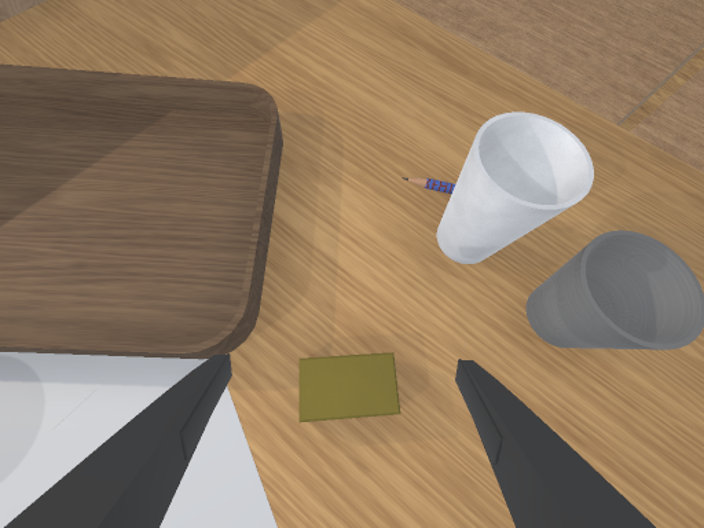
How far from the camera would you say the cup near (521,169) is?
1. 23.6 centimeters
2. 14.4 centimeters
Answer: 1.
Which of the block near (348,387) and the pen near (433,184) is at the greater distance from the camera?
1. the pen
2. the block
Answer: 1.
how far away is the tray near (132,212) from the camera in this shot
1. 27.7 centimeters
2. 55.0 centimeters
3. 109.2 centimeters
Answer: 1.
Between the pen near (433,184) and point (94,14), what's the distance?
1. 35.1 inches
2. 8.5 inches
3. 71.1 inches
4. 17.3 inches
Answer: 4.
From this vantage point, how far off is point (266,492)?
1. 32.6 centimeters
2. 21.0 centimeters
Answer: 2.
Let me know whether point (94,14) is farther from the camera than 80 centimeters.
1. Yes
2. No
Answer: 2.
